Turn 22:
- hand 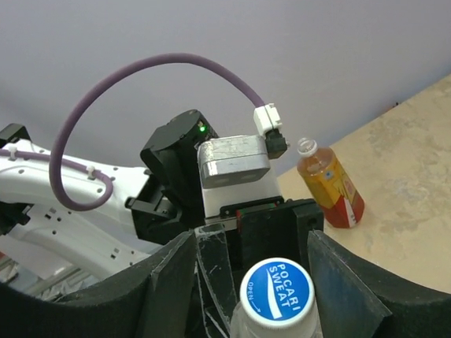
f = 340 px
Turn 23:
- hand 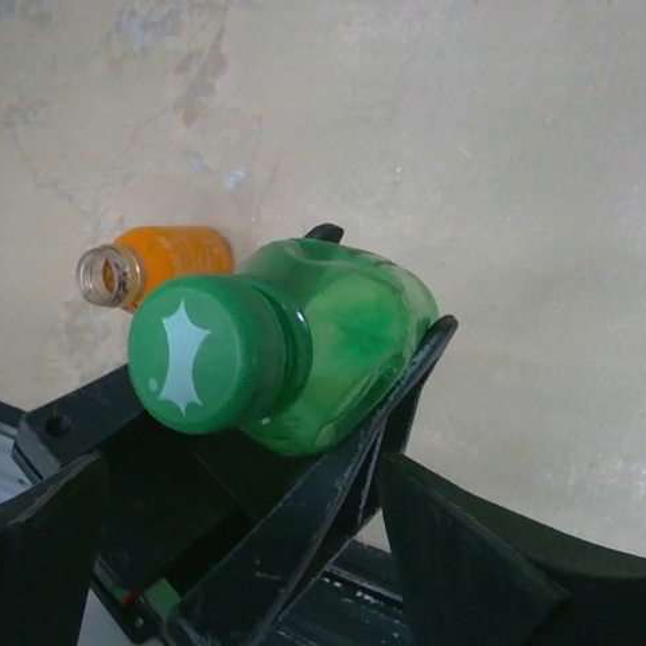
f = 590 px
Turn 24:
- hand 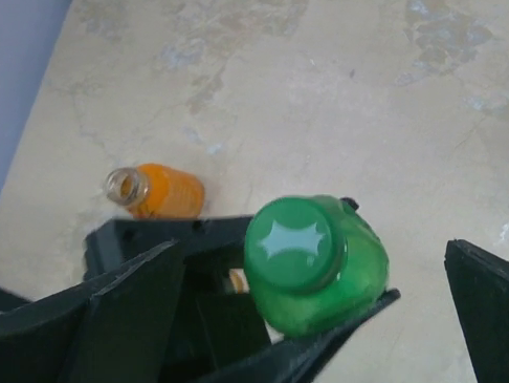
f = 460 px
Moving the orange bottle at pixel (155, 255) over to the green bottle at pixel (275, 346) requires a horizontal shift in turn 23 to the right.
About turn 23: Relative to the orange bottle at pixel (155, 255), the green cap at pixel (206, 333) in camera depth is closer.
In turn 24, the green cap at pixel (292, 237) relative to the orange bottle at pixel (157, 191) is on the right.
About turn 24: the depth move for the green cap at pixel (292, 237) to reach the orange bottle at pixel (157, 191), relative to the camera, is farther
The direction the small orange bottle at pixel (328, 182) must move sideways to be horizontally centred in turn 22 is left.
